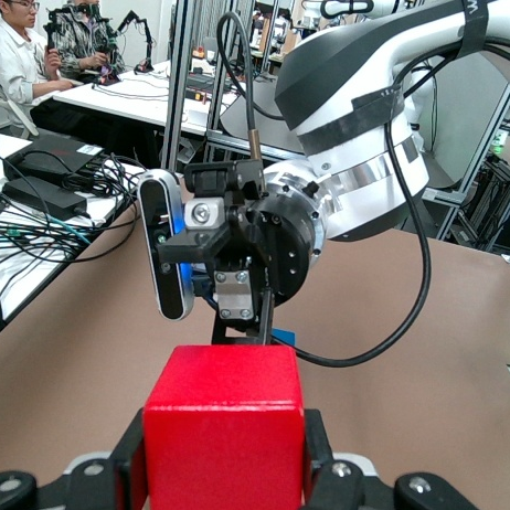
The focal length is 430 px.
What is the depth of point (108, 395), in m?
0.629
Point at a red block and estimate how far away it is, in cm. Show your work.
Position in the image: (223, 408)
Opposite edges: (145, 437), (304, 437)
Size in the image = 304 - 145 = 159 px
True size ≈ 4.9 cm
Depth = focal length * true size / size in the image = 430 * 4.9 / 159 = 13.3 cm
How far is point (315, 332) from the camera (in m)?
0.865
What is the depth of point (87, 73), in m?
2.522
